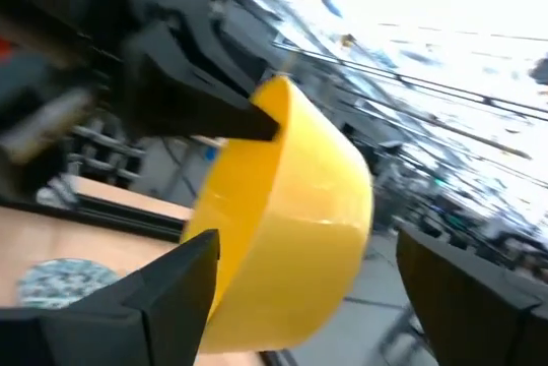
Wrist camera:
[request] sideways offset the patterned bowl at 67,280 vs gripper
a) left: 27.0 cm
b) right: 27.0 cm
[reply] a
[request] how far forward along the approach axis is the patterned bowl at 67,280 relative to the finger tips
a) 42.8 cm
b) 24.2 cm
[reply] b
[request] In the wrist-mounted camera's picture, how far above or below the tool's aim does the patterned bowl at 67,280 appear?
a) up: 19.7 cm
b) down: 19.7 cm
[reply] b
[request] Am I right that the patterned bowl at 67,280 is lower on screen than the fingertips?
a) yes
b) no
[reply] a
